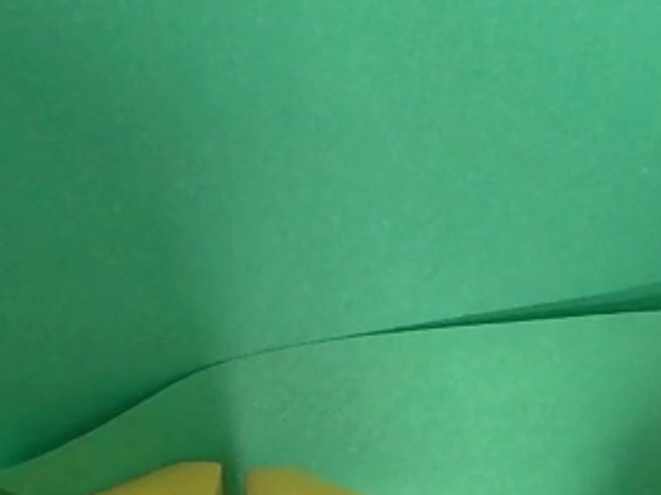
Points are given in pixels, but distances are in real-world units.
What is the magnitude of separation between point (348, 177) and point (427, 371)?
0.093ft

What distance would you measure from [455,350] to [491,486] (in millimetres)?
22

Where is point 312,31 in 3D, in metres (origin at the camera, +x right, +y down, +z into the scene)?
(-0.002, -0.019, 0.081)

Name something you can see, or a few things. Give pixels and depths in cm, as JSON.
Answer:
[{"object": "paper", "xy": [364, 24], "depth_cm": 8.5}]

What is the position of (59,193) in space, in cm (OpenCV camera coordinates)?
(-2.1, -0.4, 7.1)

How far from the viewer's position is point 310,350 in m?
0.095

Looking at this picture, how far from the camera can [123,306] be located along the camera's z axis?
79 millimetres

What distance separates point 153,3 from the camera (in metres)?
0.070

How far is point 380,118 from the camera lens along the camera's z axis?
9.0cm

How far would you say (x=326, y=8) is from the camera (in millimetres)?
81

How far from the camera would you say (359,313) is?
99 mm

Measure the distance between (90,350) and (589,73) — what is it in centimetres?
6.6

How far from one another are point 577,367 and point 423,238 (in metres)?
0.032

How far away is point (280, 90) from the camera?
0.081m

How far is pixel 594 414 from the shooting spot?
12.1 cm

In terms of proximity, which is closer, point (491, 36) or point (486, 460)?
point (491, 36)

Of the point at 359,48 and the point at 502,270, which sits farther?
the point at 502,270
